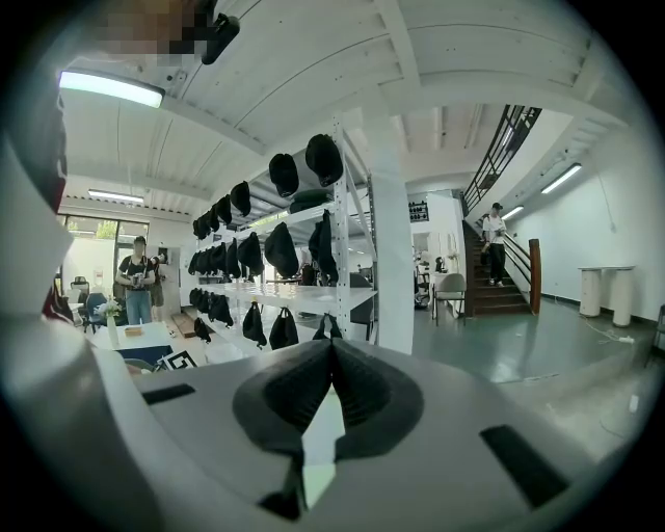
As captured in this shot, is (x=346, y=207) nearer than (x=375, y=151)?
Yes

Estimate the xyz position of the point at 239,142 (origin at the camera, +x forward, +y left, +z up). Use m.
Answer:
(1.388, 1.081, 1.406)

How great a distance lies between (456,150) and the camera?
12.806 ft

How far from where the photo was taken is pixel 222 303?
1027 millimetres

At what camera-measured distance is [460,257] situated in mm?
2134

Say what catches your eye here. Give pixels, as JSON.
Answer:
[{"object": "staircase", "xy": [498, 280]}, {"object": "person", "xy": [136, 280]}]

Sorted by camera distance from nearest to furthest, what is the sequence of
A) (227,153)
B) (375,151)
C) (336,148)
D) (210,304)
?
1. (336,148)
2. (375,151)
3. (210,304)
4. (227,153)

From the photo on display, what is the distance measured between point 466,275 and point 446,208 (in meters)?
1.359

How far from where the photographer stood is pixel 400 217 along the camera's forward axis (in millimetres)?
894

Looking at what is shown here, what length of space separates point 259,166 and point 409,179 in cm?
536.9

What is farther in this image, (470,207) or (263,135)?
(470,207)

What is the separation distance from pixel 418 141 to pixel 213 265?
6330 mm

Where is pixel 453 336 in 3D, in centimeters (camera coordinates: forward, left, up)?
(160.6, -153.7, -91.9)

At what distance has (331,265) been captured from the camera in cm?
55.4

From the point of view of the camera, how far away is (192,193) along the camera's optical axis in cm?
231.8

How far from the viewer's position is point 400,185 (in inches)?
34.98

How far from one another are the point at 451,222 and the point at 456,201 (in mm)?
395

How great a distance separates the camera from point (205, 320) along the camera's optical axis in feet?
4.238
